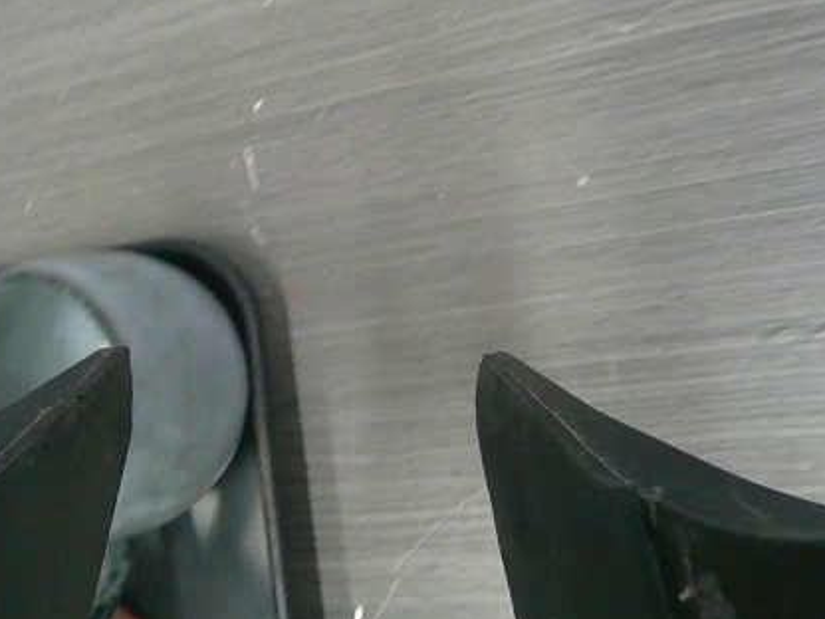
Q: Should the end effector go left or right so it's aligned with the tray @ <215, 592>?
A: left
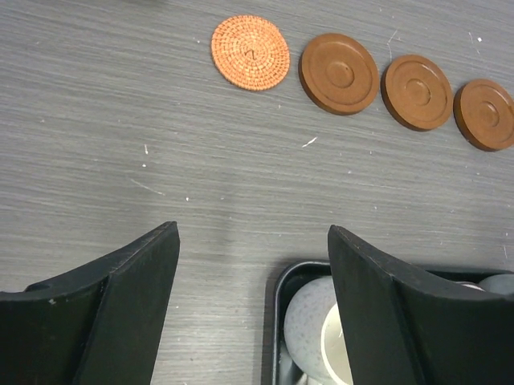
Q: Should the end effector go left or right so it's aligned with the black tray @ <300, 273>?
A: right
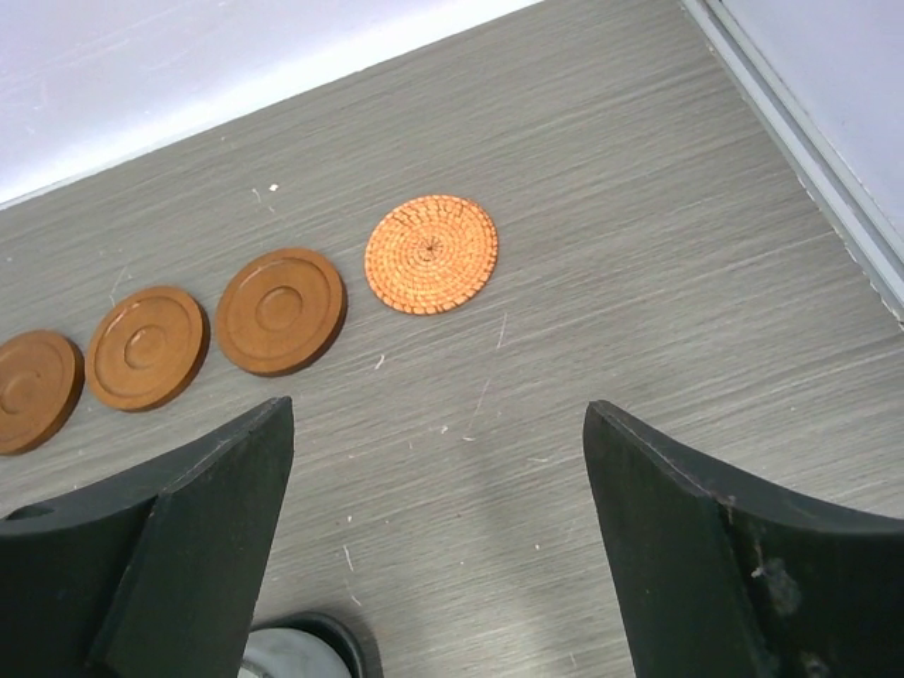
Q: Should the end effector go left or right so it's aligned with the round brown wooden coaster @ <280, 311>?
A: left
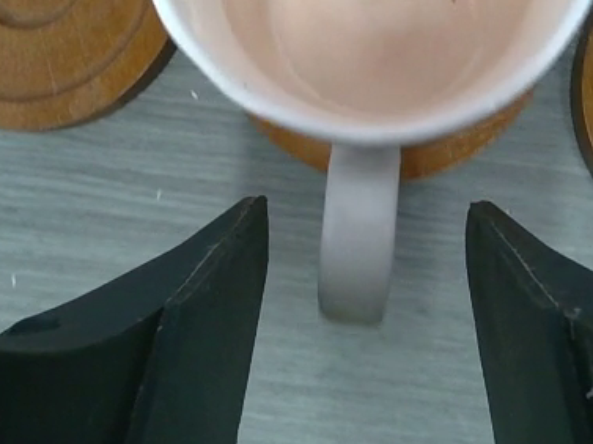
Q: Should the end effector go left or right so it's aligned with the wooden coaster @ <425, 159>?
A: right
